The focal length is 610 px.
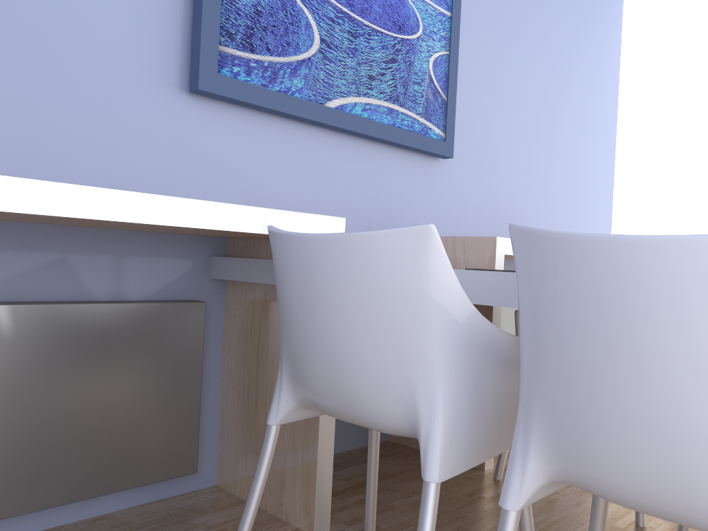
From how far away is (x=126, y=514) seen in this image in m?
1.68

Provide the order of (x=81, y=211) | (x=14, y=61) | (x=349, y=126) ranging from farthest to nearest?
(x=349, y=126) → (x=14, y=61) → (x=81, y=211)

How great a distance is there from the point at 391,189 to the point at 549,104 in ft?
4.69

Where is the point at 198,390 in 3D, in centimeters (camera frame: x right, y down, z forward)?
(-45, 36, 178)

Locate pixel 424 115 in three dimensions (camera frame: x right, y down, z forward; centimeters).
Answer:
(29, -61, 249)

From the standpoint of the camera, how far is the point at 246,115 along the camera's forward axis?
6.43 ft

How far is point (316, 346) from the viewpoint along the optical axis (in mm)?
1154

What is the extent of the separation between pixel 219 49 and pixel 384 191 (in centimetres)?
89

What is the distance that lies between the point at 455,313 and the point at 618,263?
0.35 metres

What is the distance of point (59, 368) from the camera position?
1.50 metres

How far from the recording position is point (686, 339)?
69cm

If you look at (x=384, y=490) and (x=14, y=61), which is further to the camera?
(x=384, y=490)

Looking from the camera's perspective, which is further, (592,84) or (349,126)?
(592,84)

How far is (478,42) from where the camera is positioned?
2875 mm

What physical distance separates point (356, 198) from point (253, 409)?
91cm

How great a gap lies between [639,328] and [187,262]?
139cm

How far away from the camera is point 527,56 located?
3.20m

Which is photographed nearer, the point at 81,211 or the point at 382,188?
the point at 81,211

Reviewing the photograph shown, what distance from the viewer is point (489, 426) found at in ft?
3.69

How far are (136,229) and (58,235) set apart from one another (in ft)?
0.65

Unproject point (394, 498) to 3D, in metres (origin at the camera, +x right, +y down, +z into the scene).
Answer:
(0.13, 0.72, 1.90)

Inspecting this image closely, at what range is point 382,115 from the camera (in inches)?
91.2

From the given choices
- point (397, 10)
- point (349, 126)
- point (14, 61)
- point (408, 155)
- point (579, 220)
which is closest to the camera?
point (14, 61)
